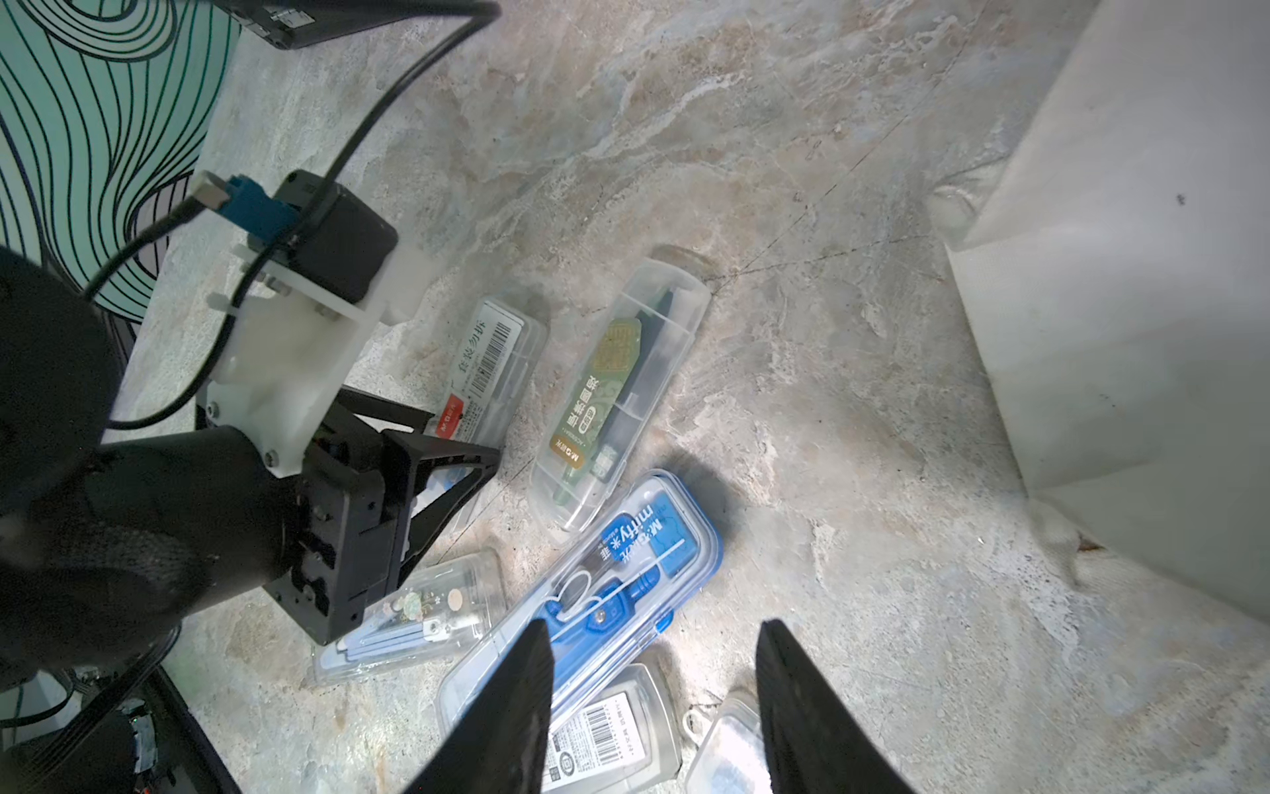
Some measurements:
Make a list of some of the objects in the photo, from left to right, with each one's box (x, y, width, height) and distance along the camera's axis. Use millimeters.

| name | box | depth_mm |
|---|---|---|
| clear plastic box | [313, 549, 193, 136] | 247 |
| clear plastic box | [412, 296, 136, 232] | 261 |
| blue clear plastic case | [437, 470, 285, 260] | 193 |
| clear plastic box | [529, 259, 182, 281] | 216 |
| clear plastic box | [542, 660, 139, 134] | 191 |
| clear plastic box | [685, 690, 86, 104] | 176 |

